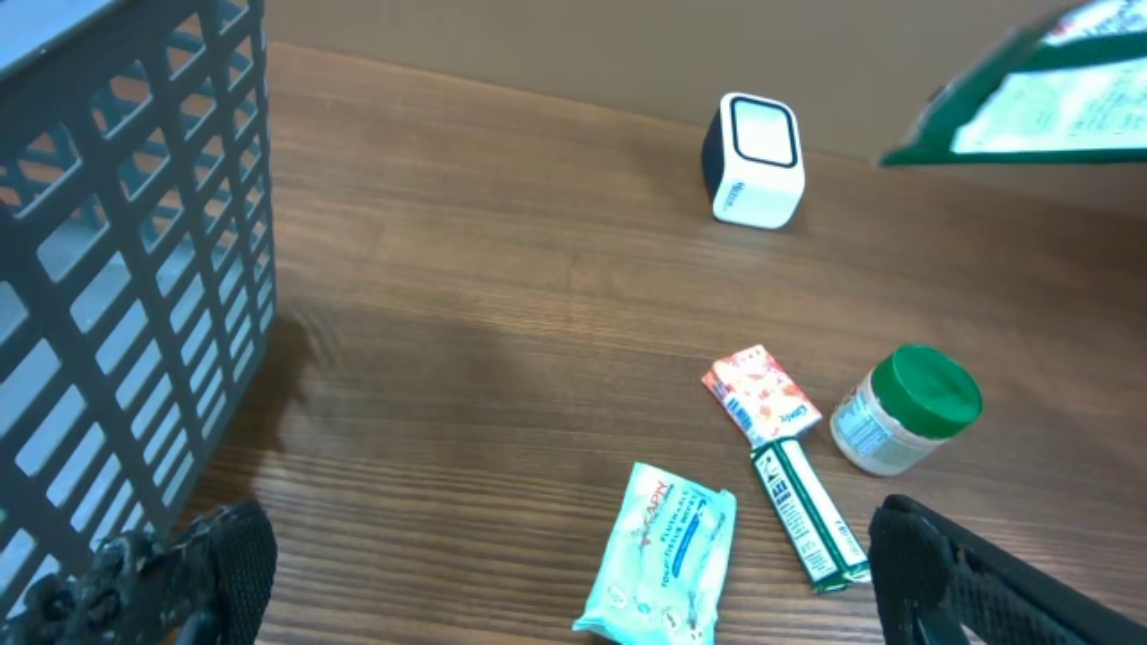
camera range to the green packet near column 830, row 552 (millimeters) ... 356
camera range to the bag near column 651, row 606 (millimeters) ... 308
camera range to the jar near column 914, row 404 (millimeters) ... 375
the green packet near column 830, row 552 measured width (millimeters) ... 34
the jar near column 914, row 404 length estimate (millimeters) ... 100
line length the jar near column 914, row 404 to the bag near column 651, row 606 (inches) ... 8
